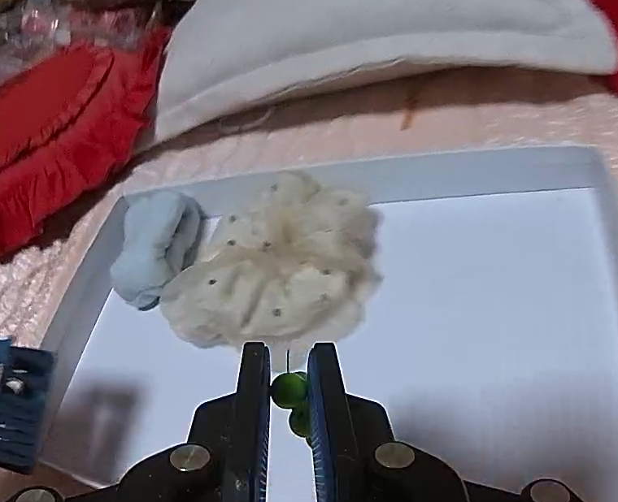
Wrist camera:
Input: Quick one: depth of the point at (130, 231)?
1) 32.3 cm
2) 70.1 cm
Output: 1
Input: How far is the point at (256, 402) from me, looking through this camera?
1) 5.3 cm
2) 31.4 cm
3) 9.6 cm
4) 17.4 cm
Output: 3
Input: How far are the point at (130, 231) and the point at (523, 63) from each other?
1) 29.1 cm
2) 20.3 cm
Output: 1
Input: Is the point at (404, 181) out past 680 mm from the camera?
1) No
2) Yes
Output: 1
